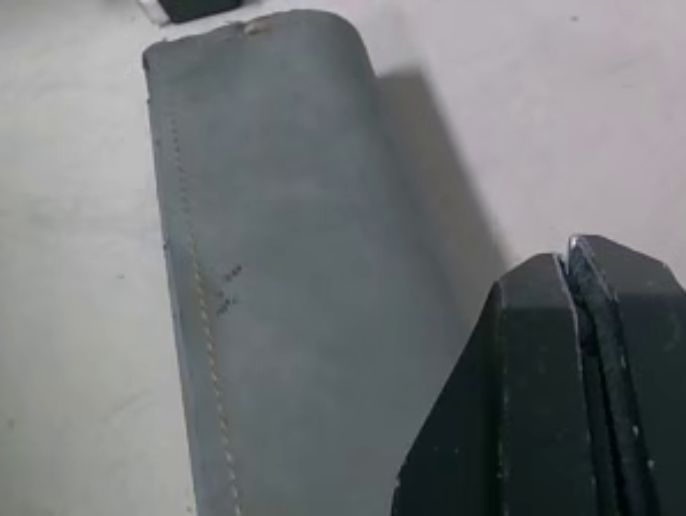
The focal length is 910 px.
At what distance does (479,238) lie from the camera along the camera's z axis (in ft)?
0.703

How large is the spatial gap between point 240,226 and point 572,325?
0.135 metres

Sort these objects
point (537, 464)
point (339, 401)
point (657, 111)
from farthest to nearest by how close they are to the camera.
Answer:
point (657, 111) → point (339, 401) → point (537, 464)

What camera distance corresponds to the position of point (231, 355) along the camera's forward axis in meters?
0.183

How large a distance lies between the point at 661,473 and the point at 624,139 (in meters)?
0.166

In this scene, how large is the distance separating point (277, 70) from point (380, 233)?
5.9 cm

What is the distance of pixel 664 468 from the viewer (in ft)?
0.198

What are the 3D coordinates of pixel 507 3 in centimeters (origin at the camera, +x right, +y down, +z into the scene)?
(4.6, -7.2, 25.1)

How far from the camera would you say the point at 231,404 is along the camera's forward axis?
0.581 ft

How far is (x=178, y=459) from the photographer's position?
0.693ft

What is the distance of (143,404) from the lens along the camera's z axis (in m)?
0.223

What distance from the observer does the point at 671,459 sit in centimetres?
6.1

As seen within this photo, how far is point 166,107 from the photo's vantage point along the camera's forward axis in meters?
0.229

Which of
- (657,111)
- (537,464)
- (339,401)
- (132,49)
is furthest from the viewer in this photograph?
(132,49)

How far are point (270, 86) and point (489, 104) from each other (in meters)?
0.057

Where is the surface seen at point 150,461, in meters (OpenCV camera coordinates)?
(-0.042, 0.046, 0.214)

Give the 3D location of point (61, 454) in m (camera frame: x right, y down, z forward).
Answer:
(-0.065, 0.046, 0.224)

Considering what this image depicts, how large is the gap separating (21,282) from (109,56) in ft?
0.269

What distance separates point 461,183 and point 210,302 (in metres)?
0.071

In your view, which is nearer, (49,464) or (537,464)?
(537,464)

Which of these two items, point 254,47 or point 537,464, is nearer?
point 537,464

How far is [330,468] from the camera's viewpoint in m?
0.164

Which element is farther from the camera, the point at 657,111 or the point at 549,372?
the point at 657,111
